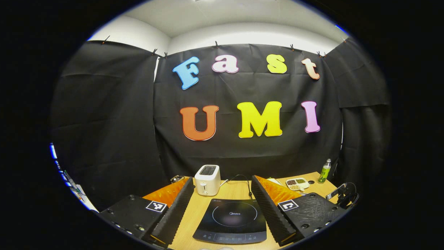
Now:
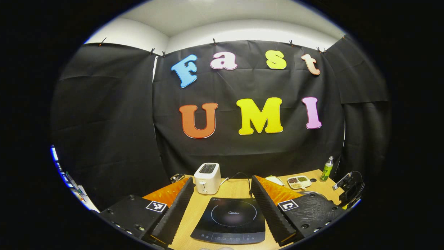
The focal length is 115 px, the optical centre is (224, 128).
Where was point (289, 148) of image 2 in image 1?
[287, 151]
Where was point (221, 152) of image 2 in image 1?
[221, 154]
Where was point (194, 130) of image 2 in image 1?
[194, 133]
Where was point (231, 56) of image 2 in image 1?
[233, 59]
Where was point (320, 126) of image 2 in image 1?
[318, 130]
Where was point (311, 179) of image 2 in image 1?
[309, 181]
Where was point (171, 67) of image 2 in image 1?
[173, 68]
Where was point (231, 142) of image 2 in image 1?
[231, 144]
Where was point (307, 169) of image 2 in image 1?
[305, 171]
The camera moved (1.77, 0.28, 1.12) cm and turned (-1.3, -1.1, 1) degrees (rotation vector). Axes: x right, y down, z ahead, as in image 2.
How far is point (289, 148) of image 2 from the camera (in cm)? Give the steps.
Same point in image 1: (287, 151)
Lens distortion: too large to triangulate
Depth by eye: about 75.7 cm
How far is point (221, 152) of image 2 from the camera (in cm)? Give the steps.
Same point in image 1: (221, 154)
Lens distortion: small
With the camera's turn undone = (221, 154) rotated by (1.3, 1.1, -1) degrees = (224, 151)
Shift in x = 224 - 221 = 3 px, too small to triangulate
Depth by eye: about 82.1 cm
